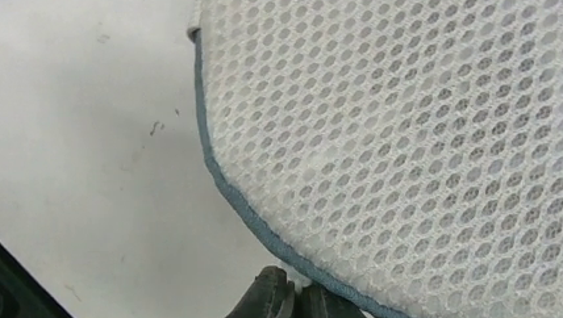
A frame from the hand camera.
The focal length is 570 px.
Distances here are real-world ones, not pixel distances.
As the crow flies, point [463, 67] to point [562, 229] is 0.043 m.
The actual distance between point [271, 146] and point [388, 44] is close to 0.037 m.
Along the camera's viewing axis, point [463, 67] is 0.129 m out.
